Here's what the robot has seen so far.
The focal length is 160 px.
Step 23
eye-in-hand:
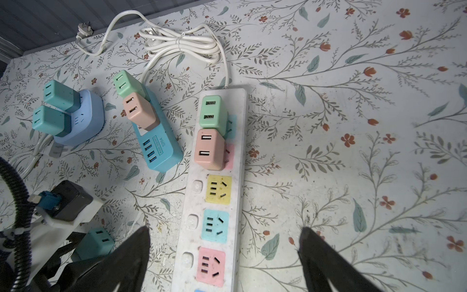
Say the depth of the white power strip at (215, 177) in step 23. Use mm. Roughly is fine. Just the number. 224
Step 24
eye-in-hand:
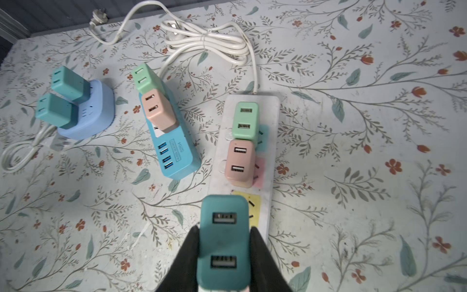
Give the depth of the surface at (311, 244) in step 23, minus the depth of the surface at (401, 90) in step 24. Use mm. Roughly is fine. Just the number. -136
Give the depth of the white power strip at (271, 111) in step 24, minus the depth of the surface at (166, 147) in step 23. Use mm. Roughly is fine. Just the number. -37
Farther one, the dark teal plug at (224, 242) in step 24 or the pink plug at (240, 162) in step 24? pink plug
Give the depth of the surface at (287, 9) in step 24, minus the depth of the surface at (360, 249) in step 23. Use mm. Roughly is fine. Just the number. 119
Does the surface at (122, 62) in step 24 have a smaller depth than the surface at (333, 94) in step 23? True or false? false
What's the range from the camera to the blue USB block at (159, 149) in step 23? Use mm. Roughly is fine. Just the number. 258
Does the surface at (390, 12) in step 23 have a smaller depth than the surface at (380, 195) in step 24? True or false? false
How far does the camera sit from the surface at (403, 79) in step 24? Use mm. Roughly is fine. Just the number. 225
